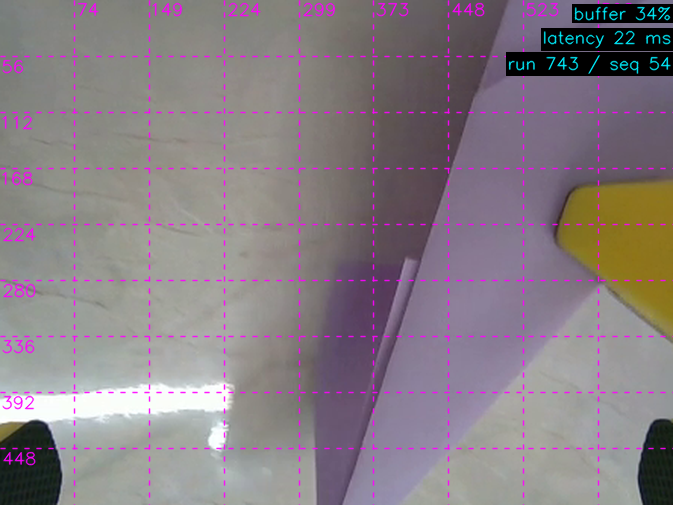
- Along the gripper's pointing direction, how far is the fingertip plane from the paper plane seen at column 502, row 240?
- 6.2 centimeters along the approach axis.
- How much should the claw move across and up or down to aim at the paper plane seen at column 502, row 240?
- Translate 3.9 centimeters to the right and 0.5 centimeters up.
